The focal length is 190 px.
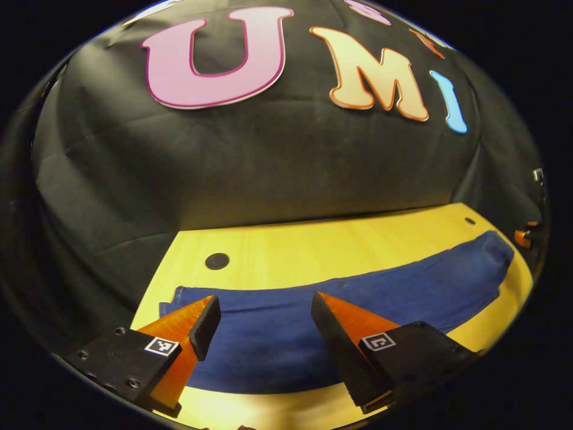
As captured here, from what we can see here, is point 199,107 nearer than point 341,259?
Yes

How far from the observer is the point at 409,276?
326 mm

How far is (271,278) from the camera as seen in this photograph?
346 millimetres

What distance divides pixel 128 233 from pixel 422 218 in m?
0.924

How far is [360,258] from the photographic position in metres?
0.398

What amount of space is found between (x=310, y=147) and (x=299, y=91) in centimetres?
13.6

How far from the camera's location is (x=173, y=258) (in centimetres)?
37.1

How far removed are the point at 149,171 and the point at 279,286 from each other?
396 mm

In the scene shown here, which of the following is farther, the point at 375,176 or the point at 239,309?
the point at 375,176

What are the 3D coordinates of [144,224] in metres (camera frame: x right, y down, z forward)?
(-0.383, 0.029, 0.416)

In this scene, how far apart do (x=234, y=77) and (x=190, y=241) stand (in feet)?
1.422

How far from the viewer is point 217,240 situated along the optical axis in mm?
441

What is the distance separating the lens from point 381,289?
0.997ft

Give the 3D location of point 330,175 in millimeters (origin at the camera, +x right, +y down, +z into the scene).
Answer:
(103, -101, 421)

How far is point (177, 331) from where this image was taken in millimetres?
75

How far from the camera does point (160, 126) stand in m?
0.288
